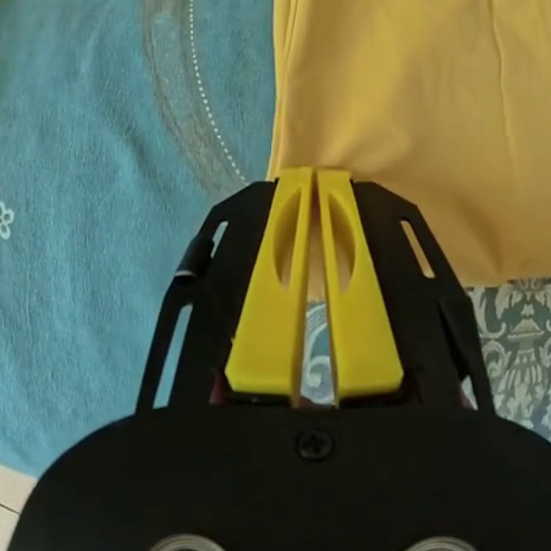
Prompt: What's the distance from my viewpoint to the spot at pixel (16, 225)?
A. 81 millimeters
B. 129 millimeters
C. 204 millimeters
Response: C

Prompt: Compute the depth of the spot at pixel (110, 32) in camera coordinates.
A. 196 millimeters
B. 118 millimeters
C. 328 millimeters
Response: A

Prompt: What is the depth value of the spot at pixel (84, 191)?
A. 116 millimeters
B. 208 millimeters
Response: B

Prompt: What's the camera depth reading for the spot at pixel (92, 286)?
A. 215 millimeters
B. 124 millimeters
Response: A

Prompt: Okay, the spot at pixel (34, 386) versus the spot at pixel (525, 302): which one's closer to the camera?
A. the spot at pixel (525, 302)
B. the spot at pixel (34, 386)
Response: B

